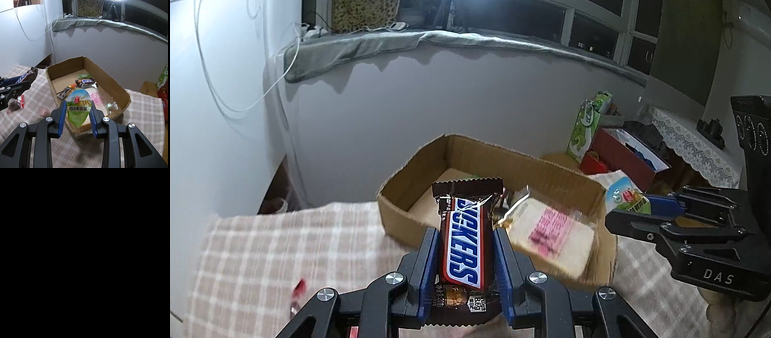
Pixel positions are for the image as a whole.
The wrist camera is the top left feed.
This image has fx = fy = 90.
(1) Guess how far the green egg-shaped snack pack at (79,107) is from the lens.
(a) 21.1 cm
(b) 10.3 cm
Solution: (b)
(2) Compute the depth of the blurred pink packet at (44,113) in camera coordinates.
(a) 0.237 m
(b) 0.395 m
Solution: (a)
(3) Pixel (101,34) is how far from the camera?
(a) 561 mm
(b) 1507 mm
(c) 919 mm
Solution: (a)
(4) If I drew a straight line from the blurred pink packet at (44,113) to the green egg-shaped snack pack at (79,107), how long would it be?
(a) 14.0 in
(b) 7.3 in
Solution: (b)
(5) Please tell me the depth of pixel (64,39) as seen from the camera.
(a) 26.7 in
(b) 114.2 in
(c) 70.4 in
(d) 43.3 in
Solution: (a)
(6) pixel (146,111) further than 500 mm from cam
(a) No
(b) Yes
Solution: (a)
